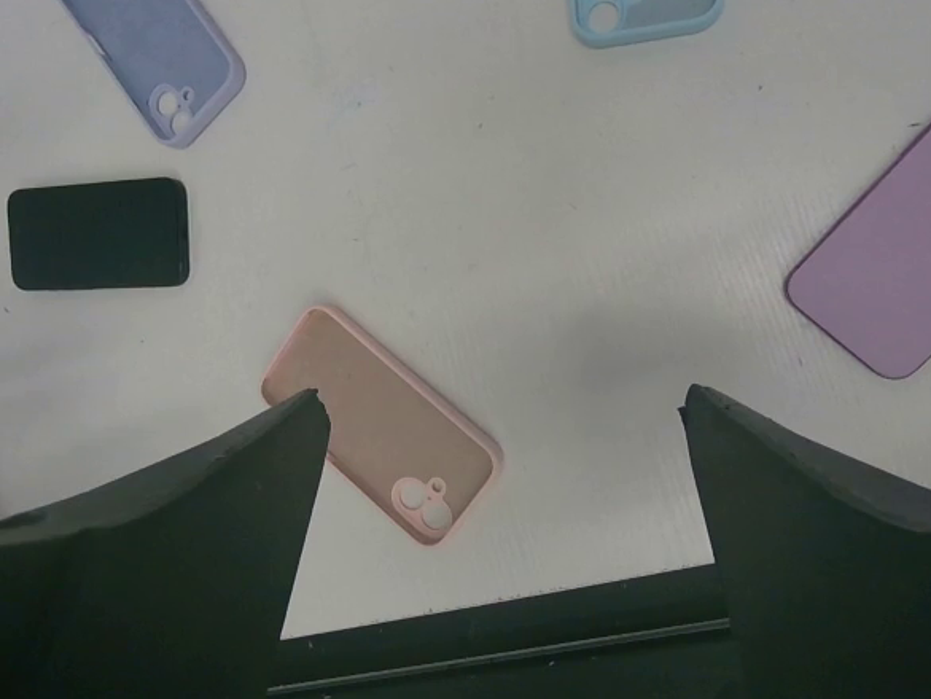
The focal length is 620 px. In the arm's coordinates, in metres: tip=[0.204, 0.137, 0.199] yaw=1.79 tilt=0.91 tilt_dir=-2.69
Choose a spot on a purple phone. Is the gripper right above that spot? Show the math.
Purple phone: at (920, 253)
Going straight down, the gripper lands at: (613, 361)
Offset right in the image ~ 0.142 m
Offset up in the image ~ 0.050 m
Image right, in the arm's axes = (cos(yaw), sin(yaw)) = (cos(1.79), sin(1.79)) = (-0.217, 0.976)
Image up, in the arm's axes = (-sin(yaw), cos(yaw)) = (-0.976, -0.217)
Move = offset right * image right + offset up * image up = 0.142 * (-0.217, 0.976) + 0.050 * (-0.976, -0.217) = (-0.080, 0.128) m
Goal = tip + move = (0.204, 0.137) + (-0.080, 0.128) = (0.124, 0.265) m
Distance to move = sqrt((-0.080)**2 + 0.128**2) = 0.151 m
Lined up (within 0.02 m)? 0.151 >= 0.02, so no
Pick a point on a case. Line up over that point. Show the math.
Case: at (147, 26)
Going straight down, the gripper lands at: (613, 361)
Offset right in the image ~ -0.300 m
Offset up in the image ~ 0.217 m
Image right, in the arm's axes = (cos(yaw), sin(yaw)) = (cos(1.79), sin(1.79)) = (-0.217, 0.976)
Image up, in the arm's axes = (-sin(yaw), cos(yaw)) = (-0.976, -0.217)
Move = offset right * image right + offset up * image up = -0.300 * (-0.217, 0.976) + 0.217 * (-0.976, -0.217) = (-0.147, -0.340) m
Goal = tip + move = (0.204, 0.137) + (-0.147, -0.340) = (0.057, -0.203) m
Distance to move = sqrt((-0.147)**2 + (-0.340)**2) = 0.370 m
Lined up before the move (within 0.02 m)? 0.370 >= 0.02, so no
